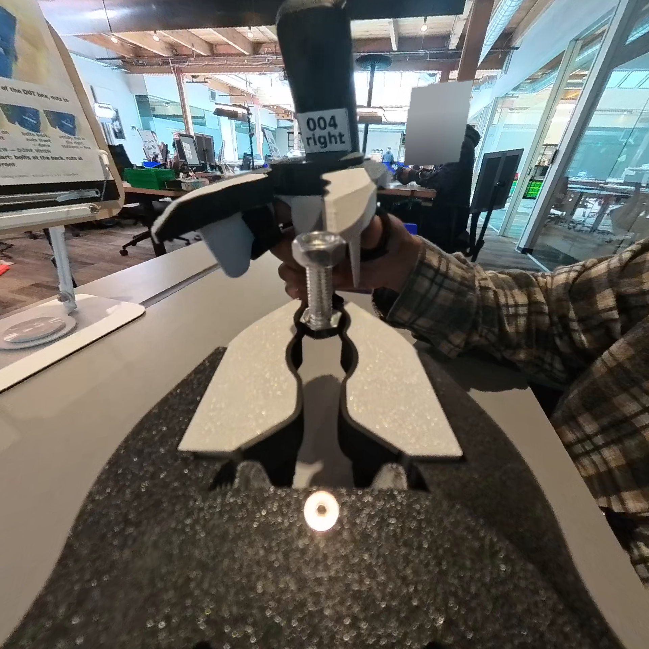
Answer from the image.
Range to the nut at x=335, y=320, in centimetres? 11.3 cm
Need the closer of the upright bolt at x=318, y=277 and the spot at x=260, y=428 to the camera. The spot at x=260, y=428
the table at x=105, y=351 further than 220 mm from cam Yes
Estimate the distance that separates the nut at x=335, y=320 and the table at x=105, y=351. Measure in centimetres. 38.0 cm
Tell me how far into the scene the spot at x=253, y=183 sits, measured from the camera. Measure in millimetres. 170 mm
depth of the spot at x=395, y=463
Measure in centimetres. 6.4 cm
